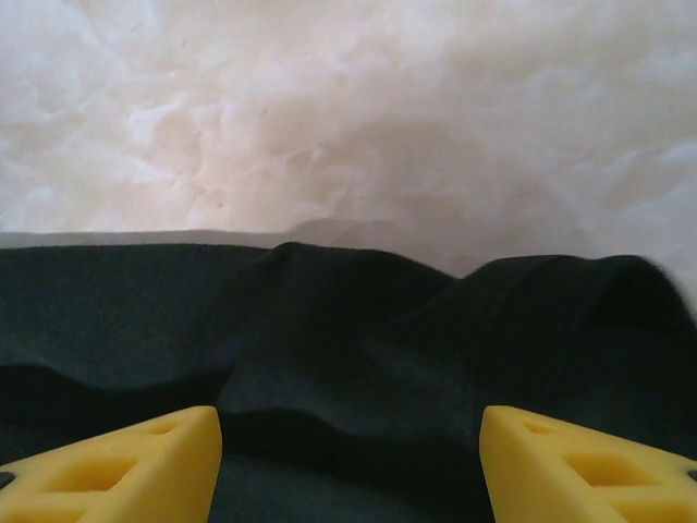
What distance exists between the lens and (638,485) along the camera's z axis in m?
0.062

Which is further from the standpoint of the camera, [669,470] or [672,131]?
[672,131]

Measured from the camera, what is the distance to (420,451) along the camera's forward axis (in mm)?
125

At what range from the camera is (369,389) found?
13.4 centimetres

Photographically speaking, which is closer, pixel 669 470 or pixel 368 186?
pixel 669 470

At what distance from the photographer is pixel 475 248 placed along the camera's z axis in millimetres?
153

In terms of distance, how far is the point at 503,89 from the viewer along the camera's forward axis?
151 mm

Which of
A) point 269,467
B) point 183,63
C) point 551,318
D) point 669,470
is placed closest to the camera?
point 669,470

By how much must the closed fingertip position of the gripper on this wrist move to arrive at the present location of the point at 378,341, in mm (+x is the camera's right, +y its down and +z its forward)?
(9, -11, 45)

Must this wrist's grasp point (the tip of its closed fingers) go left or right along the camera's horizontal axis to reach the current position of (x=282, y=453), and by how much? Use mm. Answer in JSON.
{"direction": "left", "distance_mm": 22}

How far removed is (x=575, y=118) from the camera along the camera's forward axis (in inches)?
5.84

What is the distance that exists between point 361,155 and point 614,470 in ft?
0.397

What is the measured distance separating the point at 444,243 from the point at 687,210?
0.271ft

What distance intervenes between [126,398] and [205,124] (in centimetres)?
10.5

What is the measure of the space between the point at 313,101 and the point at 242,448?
0.125 metres

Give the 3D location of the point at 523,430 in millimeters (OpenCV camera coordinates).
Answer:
(32, 30, 77)

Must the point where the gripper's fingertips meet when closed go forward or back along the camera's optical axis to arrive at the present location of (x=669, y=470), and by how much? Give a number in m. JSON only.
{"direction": "back", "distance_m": 0.029}

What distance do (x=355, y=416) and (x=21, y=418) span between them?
12.5 cm

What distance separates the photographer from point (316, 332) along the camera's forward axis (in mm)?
141

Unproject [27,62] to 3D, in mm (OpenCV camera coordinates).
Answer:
(-129, -82, 171)

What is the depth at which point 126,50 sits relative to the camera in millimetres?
166

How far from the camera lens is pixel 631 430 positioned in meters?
0.119

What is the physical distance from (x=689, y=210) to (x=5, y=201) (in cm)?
25.8

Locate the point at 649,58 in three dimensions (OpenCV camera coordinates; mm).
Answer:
(103, -71, 145)

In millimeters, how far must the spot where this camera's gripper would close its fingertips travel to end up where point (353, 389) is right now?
43

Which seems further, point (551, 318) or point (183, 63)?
point (183, 63)

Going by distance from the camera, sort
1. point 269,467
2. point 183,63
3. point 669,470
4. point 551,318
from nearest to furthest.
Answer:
point 669,470, point 551,318, point 269,467, point 183,63
